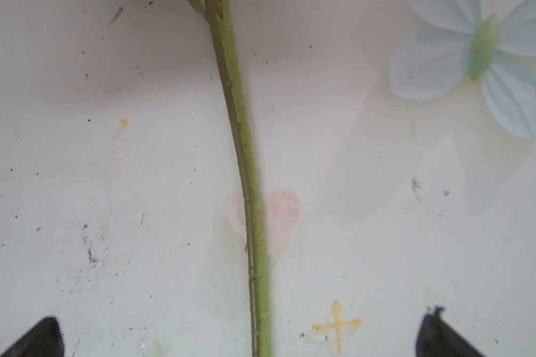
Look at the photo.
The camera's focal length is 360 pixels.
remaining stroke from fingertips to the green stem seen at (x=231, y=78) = 11.1 centimetres
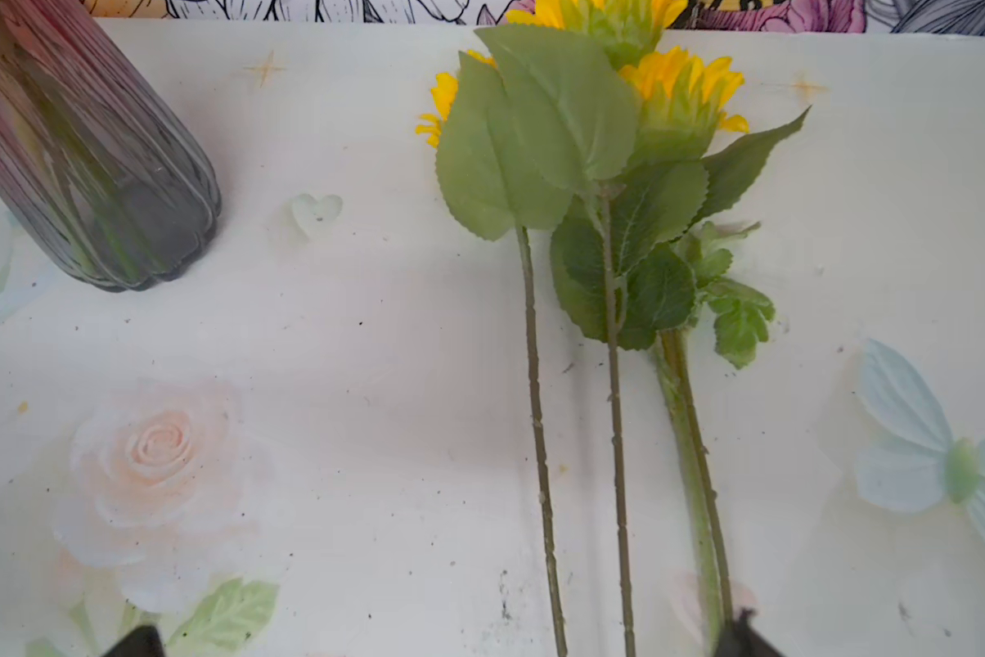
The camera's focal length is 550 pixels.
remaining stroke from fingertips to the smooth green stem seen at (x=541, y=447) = 16.3 centimetres
